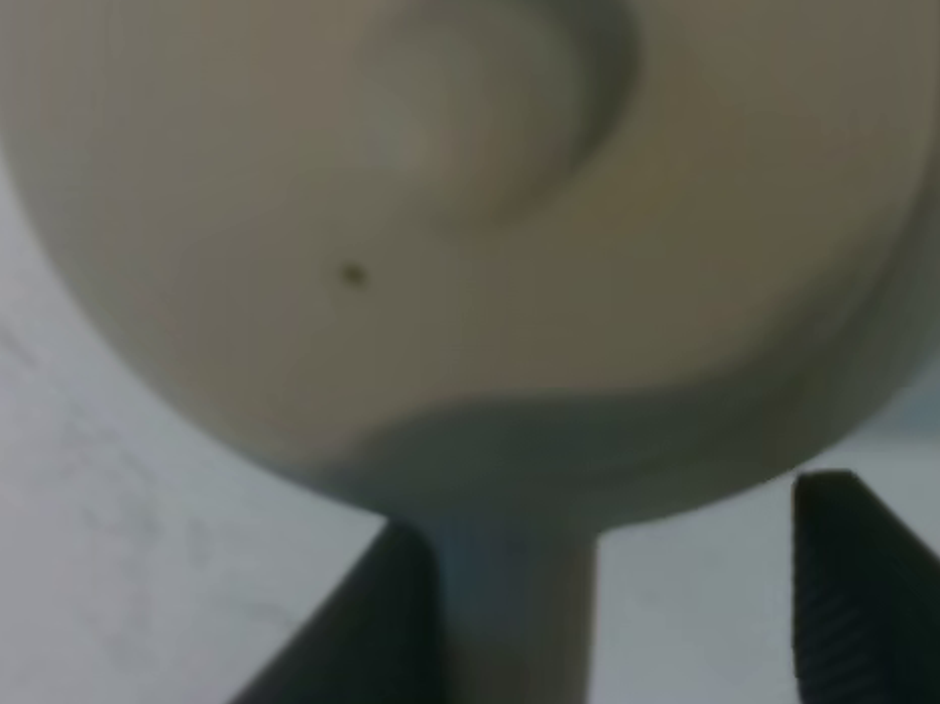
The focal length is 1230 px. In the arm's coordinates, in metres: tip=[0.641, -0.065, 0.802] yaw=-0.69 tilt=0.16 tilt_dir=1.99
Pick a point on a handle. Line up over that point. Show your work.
Handle: at (513, 612)
Spot straight below the gripper: (598, 533)
Offset right in the image ~ -0.005 m
Offset up in the image ~ 0.002 m
Image right, in the arm's axes = (cos(yaw), sin(yaw)) = (cos(-0.69), sin(-0.69)) = (0.771, -0.637)
Image up, in the arm's axes = (-sin(yaw), cos(yaw)) = (0.637, 0.771)
Move = offset right * image right + offset up * image up = -0.005 * (0.771, -0.637) + 0.002 * (0.637, 0.771) = (-0.003, 0.005) m
Goal = tip + move = (0.641, -0.065) + (-0.003, 0.005) = (0.638, -0.060) m
Distance to move = sqrt((-0.003)**2 + 0.005**2) = 0.006 m
Lined up before moving (within 0.02 m)? 0.006 < 0.02, so yes
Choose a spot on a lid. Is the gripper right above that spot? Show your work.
Lid: at (491, 128)
Spot straight below the gripper: (598, 533)
Offset right in the image ~ -0.008 m
Offset up in the image ~ 0.044 m
Image right, in the arm's axes = (cos(yaw), sin(yaw)) = (cos(-0.69), sin(-0.69)) = (0.771, -0.637)
Image up, in the arm's axes = (-sin(yaw), cos(yaw)) = (0.637, 0.771)
Move = offset right * image right + offset up * image up = -0.008 * (0.771, -0.637) + 0.044 * (0.637, 0.771) = (0.022, 0.039) m
Goal = tip + move = (0.641, -0.065) + (0.022, 0.039) = (0.663, -0.026) m
Distance to move = sqrt(0.022**2 + 0.039**2) = 0.045 m
Lined up (within 0.02 m)? 0.045 >= 0.02, so no
